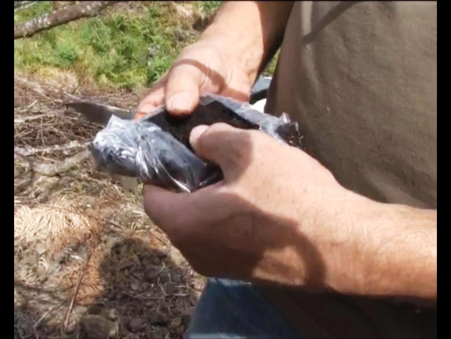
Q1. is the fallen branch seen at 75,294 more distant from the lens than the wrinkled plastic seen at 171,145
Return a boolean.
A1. True

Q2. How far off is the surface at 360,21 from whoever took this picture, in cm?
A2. 86 cm.

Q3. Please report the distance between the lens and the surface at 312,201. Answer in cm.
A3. 89 cm.

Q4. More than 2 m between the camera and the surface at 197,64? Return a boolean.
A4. False

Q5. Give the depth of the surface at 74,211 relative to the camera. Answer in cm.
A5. 205 cm.

